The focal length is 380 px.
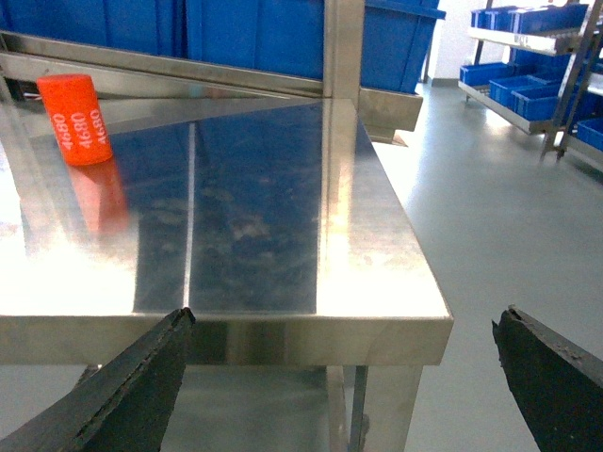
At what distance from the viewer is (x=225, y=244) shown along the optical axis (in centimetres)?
26.5

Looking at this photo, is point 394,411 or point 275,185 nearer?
point 394,411

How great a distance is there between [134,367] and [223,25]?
75.5 cm

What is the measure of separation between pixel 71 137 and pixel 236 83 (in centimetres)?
40.1

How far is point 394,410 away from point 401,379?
0.029 metres

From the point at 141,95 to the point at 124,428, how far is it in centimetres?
73.2

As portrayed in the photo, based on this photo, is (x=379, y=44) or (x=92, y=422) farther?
(x=379, y=44)

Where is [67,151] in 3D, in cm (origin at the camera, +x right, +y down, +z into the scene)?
(-24.6, -8.5, 38.4)

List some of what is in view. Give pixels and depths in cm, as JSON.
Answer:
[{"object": "capacitor", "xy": [76, 119], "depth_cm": 36.7}]

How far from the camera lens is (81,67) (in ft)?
2.180

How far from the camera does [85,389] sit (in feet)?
0.238

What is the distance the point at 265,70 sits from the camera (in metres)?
0.736

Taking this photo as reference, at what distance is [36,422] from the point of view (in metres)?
0.066

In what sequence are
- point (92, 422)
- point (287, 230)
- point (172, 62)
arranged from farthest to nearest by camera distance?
point (172, 62) → point (287, 230) → point (92, 422)

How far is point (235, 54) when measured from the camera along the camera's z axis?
722 mm

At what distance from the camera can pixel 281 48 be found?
71.5 centimetres

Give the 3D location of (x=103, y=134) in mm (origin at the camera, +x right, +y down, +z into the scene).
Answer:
(-216, -106, 396)

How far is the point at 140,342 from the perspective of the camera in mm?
85
